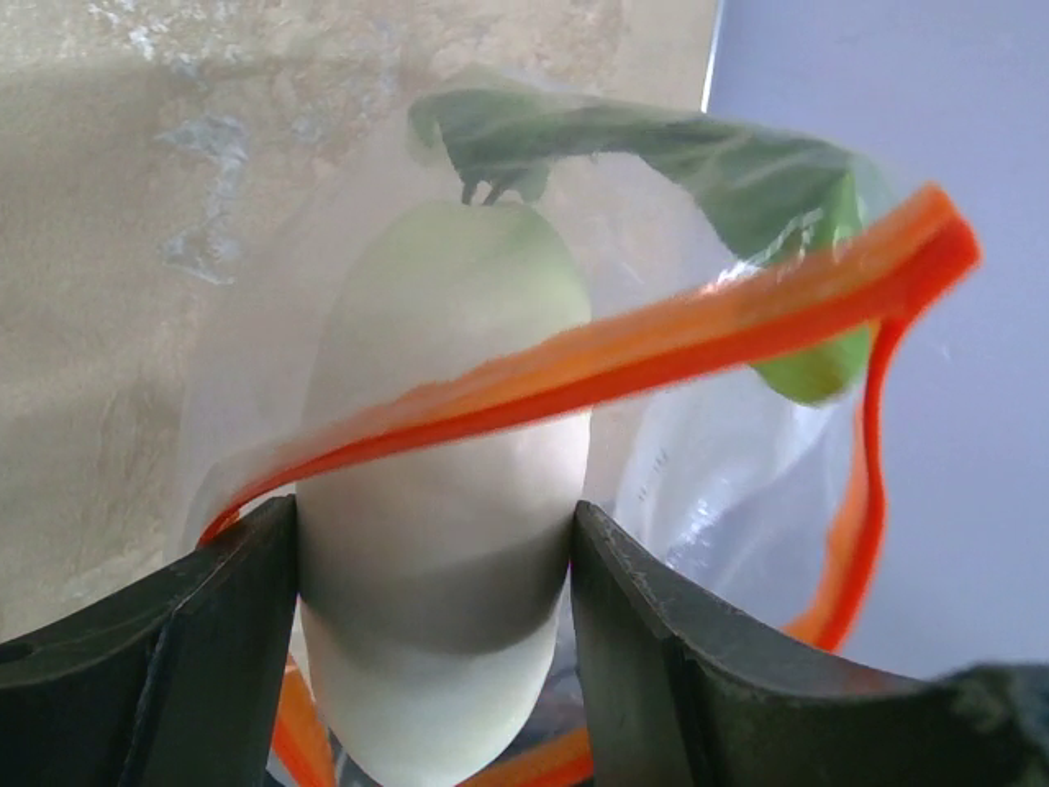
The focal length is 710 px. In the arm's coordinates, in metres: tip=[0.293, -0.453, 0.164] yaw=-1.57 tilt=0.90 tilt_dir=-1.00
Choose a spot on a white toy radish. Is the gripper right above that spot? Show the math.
White toy radish: pixel (443, 541)
Going straight down, the gripper lands at: (436, 513)
Error right in the picture: about -0.017 m
Error up in the picture: about 0.010 m, ignoring height (the point only appears below the landing spot because of the viewpoint)
Picture right, in the arm's axes = (cos(yaw), sin(yaw)) = (cos(-1.57), sin(-1.57)) = (0.001, -1.000)
Picture up, in the arm's axes = (-sin(yaw), cos(yaw)) = (1.000, 0.001)
Move = error right * picture right + error up * picture up = -0.017 * (0.001, -1.000) + 0.010 * (1.000, 0.001) = (0.010, 0.017) m
New position = tip + move = (0.293, -0.453) + (0.010, 0.017) = (0.303, -0.436) m
Distance to move = sqrt(0.010^2 + 0.017^2) = 0.01972 m
Lined up (within 0.02 m)? 0.01972 < 0.02, so yes
